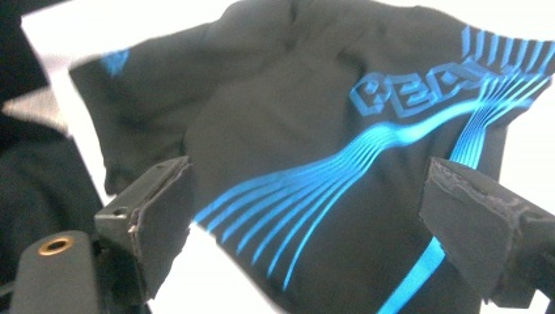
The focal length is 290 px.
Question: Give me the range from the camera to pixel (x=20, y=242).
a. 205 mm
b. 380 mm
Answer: a. 205 mm

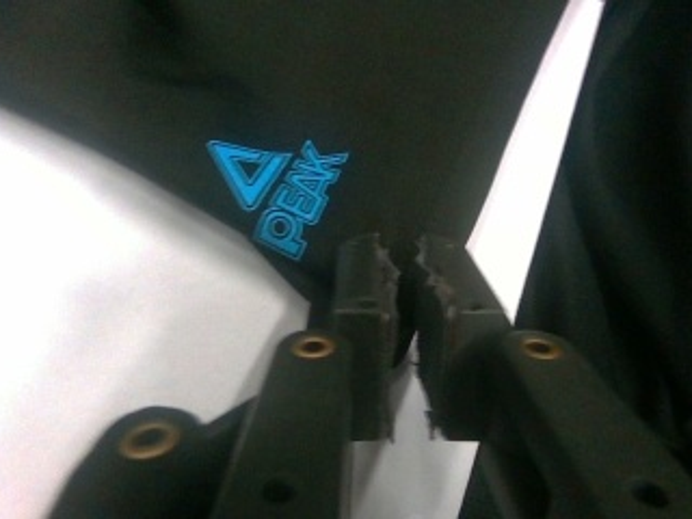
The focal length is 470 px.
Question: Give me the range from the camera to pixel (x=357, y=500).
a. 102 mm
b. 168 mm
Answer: a. 102 mm

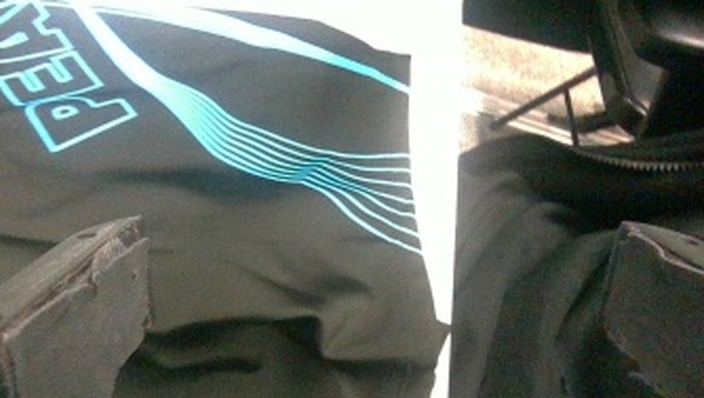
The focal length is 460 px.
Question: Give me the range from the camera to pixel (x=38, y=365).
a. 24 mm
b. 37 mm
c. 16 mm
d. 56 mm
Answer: d. 56 mm

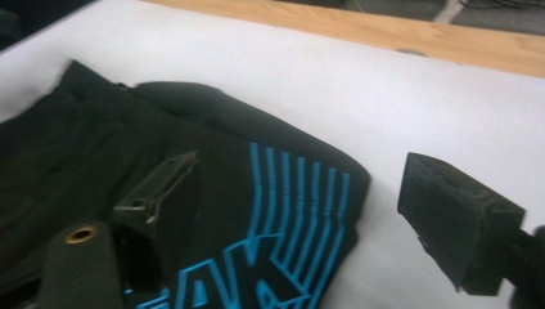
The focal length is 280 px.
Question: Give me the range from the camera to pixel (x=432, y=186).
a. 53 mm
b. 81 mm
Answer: b. 81 mm

